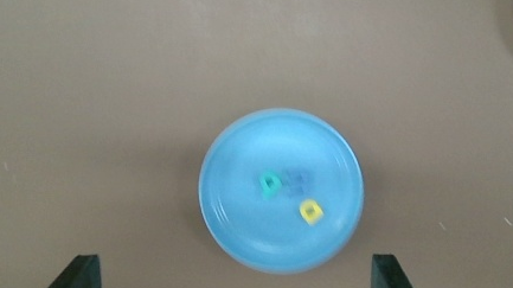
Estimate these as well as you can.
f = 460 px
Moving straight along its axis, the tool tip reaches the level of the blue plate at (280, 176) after 39.9 centimeters.
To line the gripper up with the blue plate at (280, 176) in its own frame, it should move 2.6 centimeters to the right and 7.7 centimeters down.
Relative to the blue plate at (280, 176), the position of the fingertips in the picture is lower.
